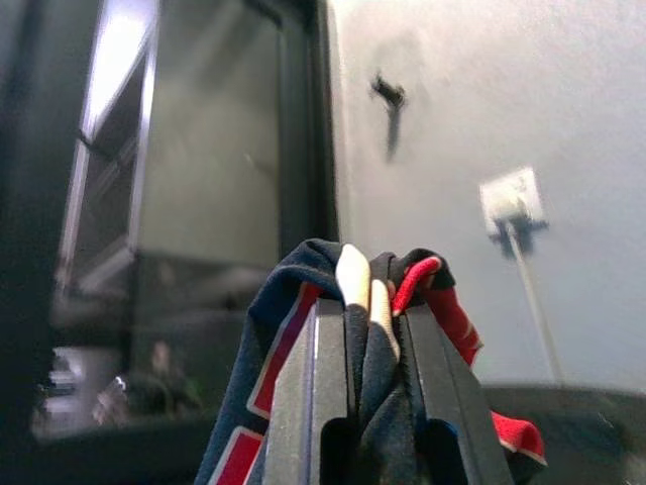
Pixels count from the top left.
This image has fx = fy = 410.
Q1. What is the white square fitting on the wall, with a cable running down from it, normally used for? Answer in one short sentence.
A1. It is normally used for plugging in a cable to get power or a connection.

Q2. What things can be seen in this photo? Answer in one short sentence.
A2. A gripper holding a dark blue, red and white cloth, a pale wall with a small dark hook-like fitting and a white socket with a cable, and a dark-framed glass panel are in view.

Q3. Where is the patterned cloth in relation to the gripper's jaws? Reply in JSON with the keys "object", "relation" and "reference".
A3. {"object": "patterned cloth", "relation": "between", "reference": "gripper jaws"}

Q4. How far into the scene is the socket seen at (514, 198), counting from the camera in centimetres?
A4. 59.5

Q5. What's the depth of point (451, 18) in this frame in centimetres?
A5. 73.9

